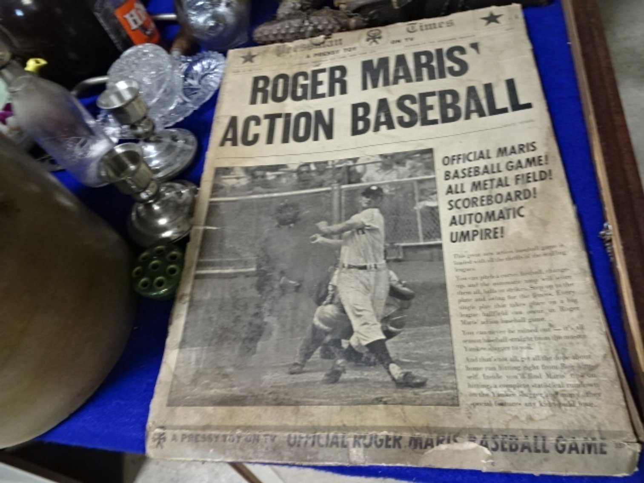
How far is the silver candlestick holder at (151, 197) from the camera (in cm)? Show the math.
Opposite edges: (129, 142), (177, 240)
Actual size ≈ 12.0 cm
Size in pixels = sqrt((177 - 129)^2 + (240 - 142)^2) = 109 px
Focal length ≈ 450 px
Distance from the camera = focal length * actual size / size in pixels = 450 * 12.0 / 109 = 49.5 cm
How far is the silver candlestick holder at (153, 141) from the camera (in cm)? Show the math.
Opposite edges: (115, 83), (185, 169)
Actual size ≈ 13.1 cm
Size in pixels = sqrt((185 - 115)^2 + (169 - 83)^2) = 111 px
Distance from the camera = focal length * actual size / size in pixels = 450 * 13.1 / 111 = 53.1 cm
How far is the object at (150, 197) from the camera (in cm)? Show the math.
Opposite edges: (125, 143), (175, 241)
Actual size ≈ 12.1 cm
Size in pixels = sqrt((175 - 125)^2 + (241 - 143)^2) = 110 px
Distance from the camera = focal length * actual size / size in pixels = 450 * 12.1 / 110 = 49.5 cm
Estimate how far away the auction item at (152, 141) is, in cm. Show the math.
Opposite edges: (114, 83), (184, 170)
Actual size ≈ 13.1 cm
Size in pixels = sqrt((184 - 114)^2 + (170 - 83)^2) = 112 px
Distance from the camera = focal length * actual size / size in pixels = 450 * 13.1 / 112 = 52.6 cm
